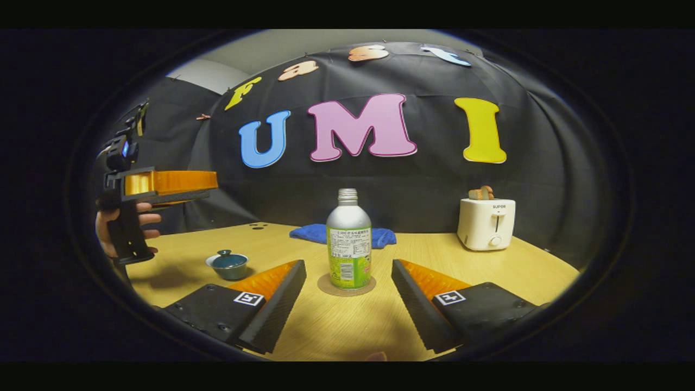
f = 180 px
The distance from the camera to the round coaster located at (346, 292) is 0.254 metres.
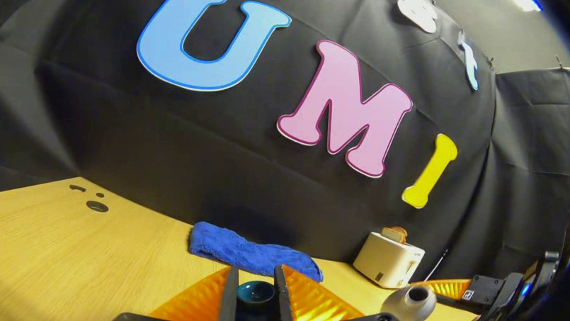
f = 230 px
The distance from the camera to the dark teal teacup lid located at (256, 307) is 0.098 metres.
